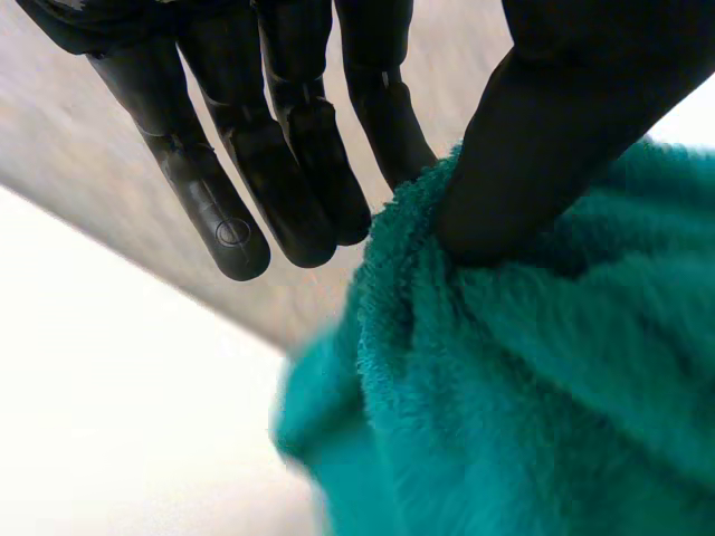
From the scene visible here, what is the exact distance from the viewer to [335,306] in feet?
1.723

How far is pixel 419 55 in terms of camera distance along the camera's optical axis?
479 mm

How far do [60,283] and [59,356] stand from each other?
0.260 ft

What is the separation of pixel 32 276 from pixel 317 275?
0.307m

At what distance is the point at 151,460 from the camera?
46.8 centimetres

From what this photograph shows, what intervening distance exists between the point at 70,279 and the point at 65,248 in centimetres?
3.7

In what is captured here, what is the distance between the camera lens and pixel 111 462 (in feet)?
1.505

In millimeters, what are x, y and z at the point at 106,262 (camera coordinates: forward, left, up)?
(491, 284, 10)

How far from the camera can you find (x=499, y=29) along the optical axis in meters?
0.478

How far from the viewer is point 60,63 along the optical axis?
0.464 meters

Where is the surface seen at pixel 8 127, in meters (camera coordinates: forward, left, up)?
(0.473, 0.381, 0.157)

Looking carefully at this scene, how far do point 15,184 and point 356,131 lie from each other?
38.5cm

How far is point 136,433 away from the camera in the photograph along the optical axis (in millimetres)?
468

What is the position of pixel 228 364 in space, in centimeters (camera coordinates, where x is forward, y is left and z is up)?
(48.7, 14.5, -10.3)

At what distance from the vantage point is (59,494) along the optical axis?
0.443 metres

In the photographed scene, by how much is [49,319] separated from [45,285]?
0.038 m

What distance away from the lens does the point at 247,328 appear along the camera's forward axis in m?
0.519

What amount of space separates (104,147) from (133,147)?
32 mm
